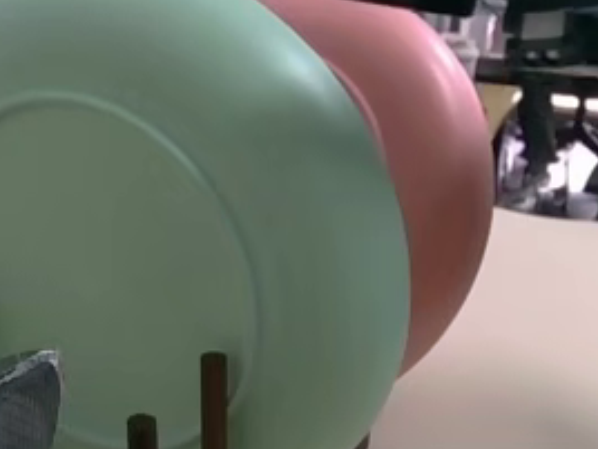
- depth from camera for pixel x=137, y=7
Roughly is fine. Tell me briefly.
- Looks like 25 centimetres.
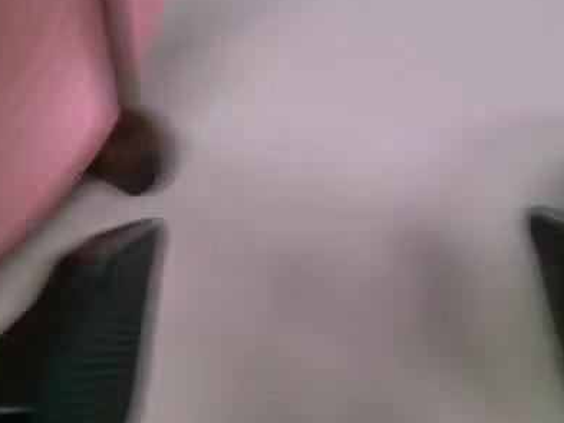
- depth from camera for pixel x=132, y=250
Roughly is fine. Tell me briefly.
- Looks like 8 centimetres.
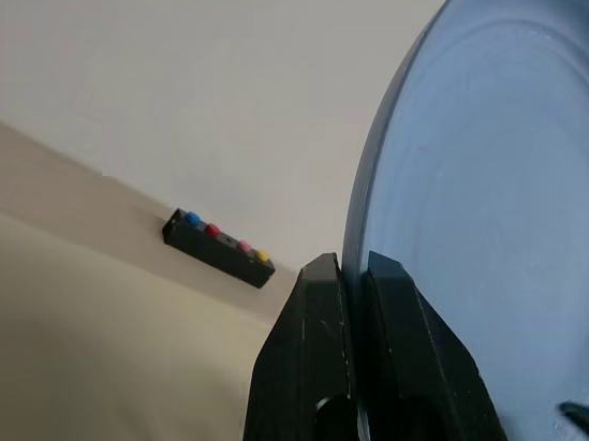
- depth from camera for pixel x=414, y=147
Roughly is fine. Tell me briefly.
- Looks like 12 centimetres.
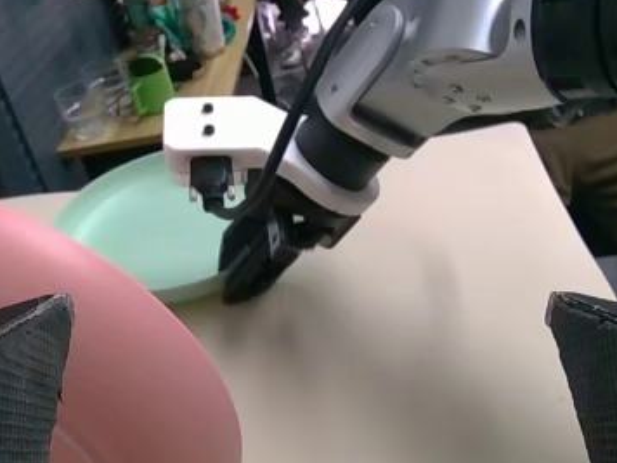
- depth from camera for pixel x=304, y=129
Roughly is fine. Tell me briefly.
- Looks like 36 centimetres.
